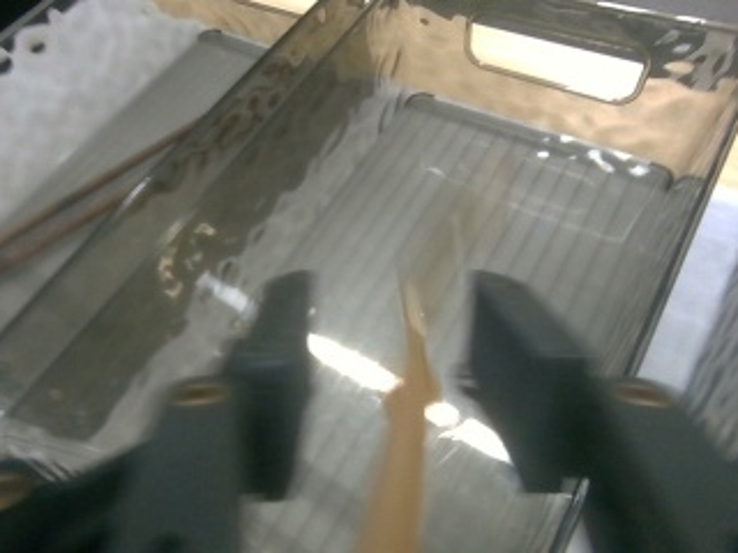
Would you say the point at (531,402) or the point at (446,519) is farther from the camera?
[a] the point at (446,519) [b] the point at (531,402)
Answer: [a]
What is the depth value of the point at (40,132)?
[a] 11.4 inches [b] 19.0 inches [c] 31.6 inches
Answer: [a]
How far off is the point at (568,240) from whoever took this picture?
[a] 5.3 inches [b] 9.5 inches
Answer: [b]
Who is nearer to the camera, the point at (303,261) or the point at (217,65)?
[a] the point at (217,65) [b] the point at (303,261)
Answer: [b]
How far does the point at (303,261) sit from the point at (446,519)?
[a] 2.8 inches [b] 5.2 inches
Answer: [b]
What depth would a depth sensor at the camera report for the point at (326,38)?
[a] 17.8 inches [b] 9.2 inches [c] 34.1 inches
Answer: [b]
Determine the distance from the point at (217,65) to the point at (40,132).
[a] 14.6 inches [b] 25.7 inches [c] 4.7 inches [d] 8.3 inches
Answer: [c]
